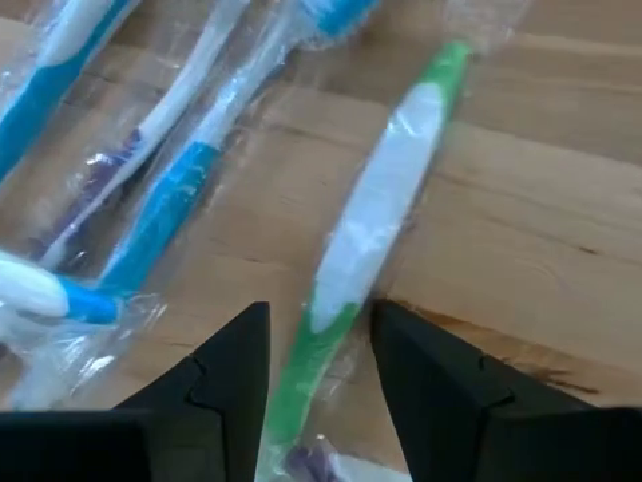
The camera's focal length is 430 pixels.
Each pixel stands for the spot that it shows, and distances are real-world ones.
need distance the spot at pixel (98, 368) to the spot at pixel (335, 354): Estimated: 7.2 cm.
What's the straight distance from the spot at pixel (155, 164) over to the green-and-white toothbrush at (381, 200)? Roughly 5.8 cm in a straight line.
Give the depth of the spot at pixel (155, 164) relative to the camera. Somewhere near 10.8 cm.
